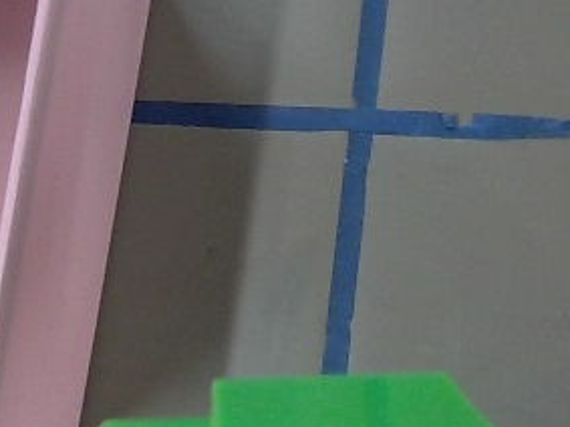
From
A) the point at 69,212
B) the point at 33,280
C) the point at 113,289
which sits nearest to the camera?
the point at 33,280

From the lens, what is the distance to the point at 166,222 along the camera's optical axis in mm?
388

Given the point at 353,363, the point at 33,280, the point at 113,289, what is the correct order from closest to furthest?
the point at 33,280, the point at 353,363, the point at 113,289

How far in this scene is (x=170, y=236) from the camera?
1.269ft

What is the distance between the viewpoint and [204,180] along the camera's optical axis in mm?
386

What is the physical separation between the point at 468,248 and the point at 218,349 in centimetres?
10.6

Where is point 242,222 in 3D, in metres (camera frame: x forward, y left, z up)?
(0.381, 0.017, -0.004)

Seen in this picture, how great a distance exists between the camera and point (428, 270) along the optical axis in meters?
0.364

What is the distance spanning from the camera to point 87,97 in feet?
1.117

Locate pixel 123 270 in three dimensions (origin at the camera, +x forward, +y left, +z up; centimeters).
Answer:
(38.9, 6.8, -2.4)

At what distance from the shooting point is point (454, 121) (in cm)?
36.8

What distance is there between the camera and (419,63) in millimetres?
374

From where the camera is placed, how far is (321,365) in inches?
14.49

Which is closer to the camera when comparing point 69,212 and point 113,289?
point 69,212

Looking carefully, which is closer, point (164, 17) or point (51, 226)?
point (51, 226)

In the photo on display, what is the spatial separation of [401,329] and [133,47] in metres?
0.158

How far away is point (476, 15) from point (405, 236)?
89 millimetres

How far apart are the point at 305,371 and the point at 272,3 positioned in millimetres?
150

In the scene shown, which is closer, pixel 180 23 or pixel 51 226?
pixel 51 226

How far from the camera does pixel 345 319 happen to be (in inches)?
14.50

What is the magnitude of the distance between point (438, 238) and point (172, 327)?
0.112 m

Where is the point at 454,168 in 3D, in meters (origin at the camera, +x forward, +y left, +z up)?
(0.366, -0.064, 0.017)
